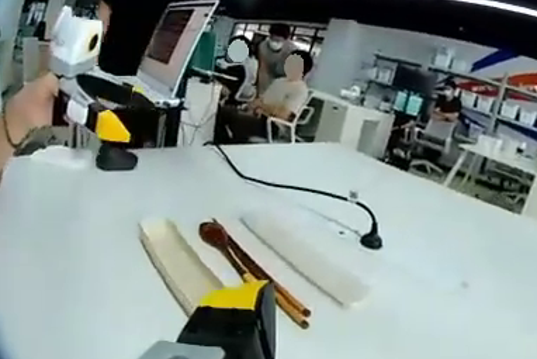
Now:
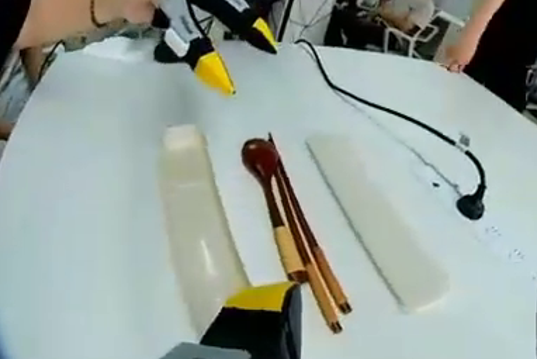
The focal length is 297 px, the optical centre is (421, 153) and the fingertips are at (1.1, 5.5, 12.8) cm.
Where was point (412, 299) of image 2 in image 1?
[348, 301]
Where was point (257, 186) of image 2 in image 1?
[218, 252]
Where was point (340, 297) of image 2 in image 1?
[301, 306]
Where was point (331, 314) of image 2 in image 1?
[296, 317]
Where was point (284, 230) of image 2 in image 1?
[248, 275]
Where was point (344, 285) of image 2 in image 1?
[300, 301]
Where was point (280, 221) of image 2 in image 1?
[243, 271]
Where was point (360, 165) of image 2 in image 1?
[283, 227]
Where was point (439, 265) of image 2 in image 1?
[361, 281]
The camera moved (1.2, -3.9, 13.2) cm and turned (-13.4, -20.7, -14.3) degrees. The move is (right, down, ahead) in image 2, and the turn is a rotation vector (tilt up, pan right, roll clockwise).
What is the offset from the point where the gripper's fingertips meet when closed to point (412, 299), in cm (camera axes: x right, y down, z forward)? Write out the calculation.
In image 1: (348, 301)
Lens distortion: significant, but it mostly cancels in the depth
Without the rotation = (348, 301) rotated by (13.4, 20.7, 14.3) degrees = (435, 211)
Shift in y = 211 - 299 = -88 px
Pixels from centre = 211 - 153 = 58 px
Depth = (focal length * move down - pixels from centre * move ahead) / shift = (297 * (-3.9) - 58 * 13.2) / (-88) = (-1158.3 - 765.6) / (-88) = -1923.9 / (-88) = 21.9 cm
Right of the camera: about -0.7 cm
Down from the camera: about 11.7 cm
From the fingertips = (right, down, depth) - fingertips = (-0.7, 11.7, 21.9) - (1.1, 5.5, 12.8) = (-1.8, 6.2, 9.1) cm
Would closing now pinch that exact spot? no
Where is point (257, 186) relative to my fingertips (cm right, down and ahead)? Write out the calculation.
In image 1: (218, 252)
Lens distortion: too large to triangulate
Depth by eye: about 25.4 cm
Right of the camera: about -15.7 cm
Down from the camera: about 3.1 cm
From the fingertips = (right, down, depth) - fingertips = (-15.7, 3.1, 25.4) - (1.1, 5.5, 12.8) = (-16.8, -2.4, 12.6) cm
Would closing now pinch that exact spot? no
